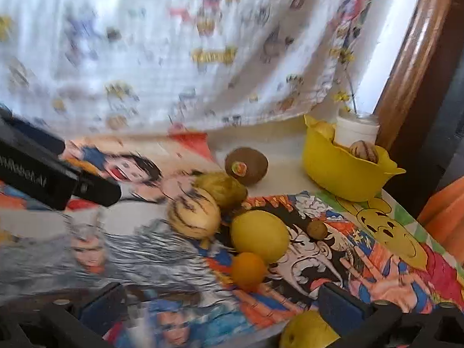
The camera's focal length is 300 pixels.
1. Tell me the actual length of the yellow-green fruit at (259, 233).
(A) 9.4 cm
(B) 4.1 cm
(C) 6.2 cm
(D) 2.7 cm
(C)
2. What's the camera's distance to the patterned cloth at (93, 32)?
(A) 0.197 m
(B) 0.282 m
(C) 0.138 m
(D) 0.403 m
(B)
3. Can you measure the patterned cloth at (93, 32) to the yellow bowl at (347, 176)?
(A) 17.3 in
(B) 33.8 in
(A)
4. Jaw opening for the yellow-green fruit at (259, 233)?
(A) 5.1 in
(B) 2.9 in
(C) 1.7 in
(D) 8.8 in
(C)
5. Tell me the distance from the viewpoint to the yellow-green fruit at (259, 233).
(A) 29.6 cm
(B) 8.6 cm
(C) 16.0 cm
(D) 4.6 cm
(A)
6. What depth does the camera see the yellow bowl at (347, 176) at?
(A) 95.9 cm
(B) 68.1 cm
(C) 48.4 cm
(C)
